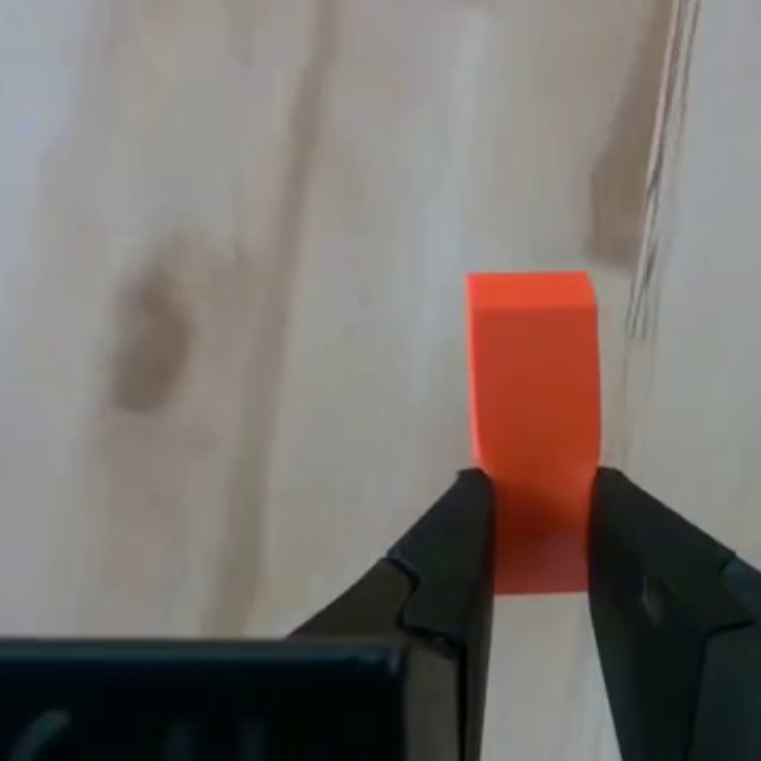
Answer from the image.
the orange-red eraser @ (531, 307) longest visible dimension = 4.6 cm
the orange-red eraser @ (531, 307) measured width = 1.8 cm
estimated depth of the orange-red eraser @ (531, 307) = 9.4 cm
